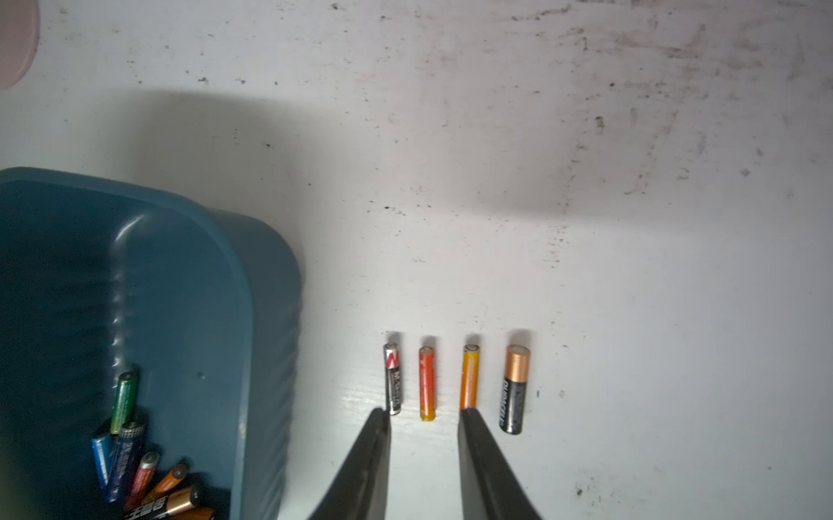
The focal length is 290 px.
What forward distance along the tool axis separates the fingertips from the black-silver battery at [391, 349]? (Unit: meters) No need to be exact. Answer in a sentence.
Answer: Along the tool axis, the black-silver battery at [391, 349] sits beyond the tool tip by 0.08 m.
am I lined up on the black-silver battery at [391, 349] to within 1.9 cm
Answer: nope
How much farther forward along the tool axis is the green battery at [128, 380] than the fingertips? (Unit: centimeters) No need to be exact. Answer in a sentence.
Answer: The axial distance from the jaws to the green battery at [128, 380] is 9 cm.
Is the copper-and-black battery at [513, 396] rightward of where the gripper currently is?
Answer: yep
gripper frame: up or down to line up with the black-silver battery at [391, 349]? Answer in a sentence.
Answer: In gripper coordinates, the vertical direction toward the black-silver battery at [391, 349] is down.
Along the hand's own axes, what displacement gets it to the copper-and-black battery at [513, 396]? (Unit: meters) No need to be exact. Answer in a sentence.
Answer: In the end effector's own frame, reaching the copper-and-black battery at [513, 396] takes a move of 0.06 m to the right, 0.06 m down and 0.06 m forward.
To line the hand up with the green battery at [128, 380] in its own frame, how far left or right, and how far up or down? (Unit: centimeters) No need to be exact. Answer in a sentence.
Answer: In the gripper's frame, pointing the fingers straight at the green battery at [128, 380] calls for a shift of 21 cm to the left and 8 cm down.
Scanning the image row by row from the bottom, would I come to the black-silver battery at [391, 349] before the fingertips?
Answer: Nope.
